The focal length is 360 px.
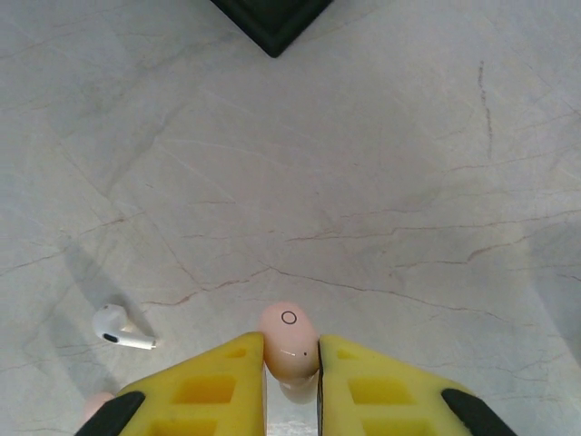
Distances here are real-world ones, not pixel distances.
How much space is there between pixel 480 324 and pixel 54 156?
0.23 m

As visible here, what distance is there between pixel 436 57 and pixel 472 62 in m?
0.02

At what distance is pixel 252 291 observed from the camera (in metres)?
0.17

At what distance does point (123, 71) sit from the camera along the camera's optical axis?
19.2 centimetres

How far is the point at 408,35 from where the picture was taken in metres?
0.17

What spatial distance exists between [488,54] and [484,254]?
93 mm

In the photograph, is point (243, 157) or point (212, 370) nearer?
point (212, 370)

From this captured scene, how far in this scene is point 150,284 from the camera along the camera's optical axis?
0.594 ft

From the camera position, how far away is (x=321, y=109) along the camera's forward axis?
17.4 centimetres

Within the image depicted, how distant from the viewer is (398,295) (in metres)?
0.16

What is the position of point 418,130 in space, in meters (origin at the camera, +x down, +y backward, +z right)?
(-0.042, -0.167, 0.062)

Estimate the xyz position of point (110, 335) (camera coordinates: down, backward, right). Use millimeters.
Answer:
(55, -168, -83)

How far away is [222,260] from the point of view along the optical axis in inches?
6.94

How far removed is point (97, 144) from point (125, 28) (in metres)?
0.07

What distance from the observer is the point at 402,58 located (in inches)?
6.70

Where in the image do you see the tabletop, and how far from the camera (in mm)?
(408,182), 166 mm

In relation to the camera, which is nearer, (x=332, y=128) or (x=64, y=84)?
(x=332, y=128)

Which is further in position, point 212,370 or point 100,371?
point 100,371
